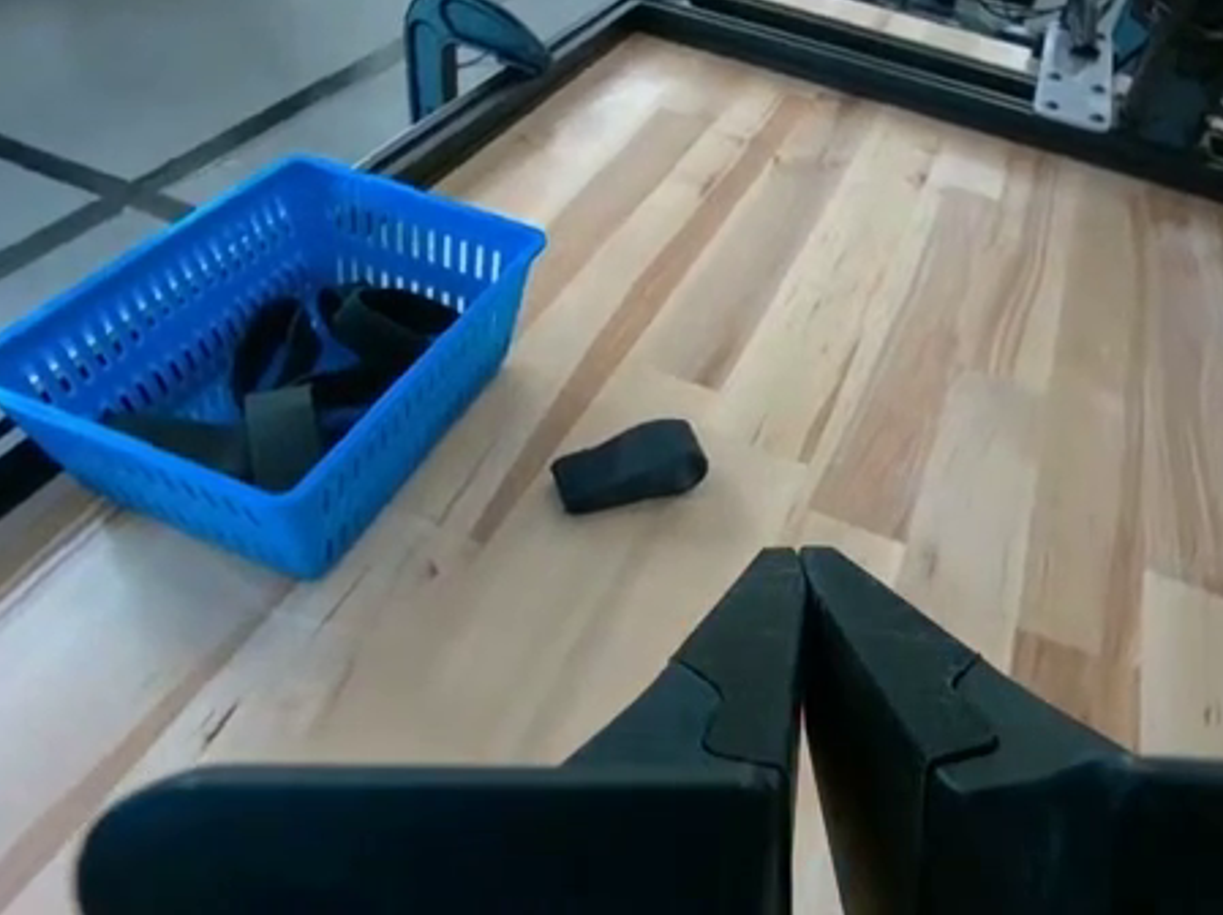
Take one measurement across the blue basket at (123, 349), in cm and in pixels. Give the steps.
Actual size ~ 14.9 cm
Edges: (115, 500), (385, 179)
Size in pixels = sqrt((385 - 115)**2 + (500 - 179)**2) = 419 px
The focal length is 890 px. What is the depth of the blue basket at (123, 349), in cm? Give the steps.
Distance from the camera = focal length * actual size / size in pixels = 890 * 14.9 / 419 = 31.6 cm
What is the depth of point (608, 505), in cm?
31.3
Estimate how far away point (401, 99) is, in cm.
233.1
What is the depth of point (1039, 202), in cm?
53.0
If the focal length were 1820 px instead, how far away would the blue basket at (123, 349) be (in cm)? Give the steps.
Distance from the camera = focal length * actual size / size in pixels = 1820 * 14.9 / 419 = 64.7 cm
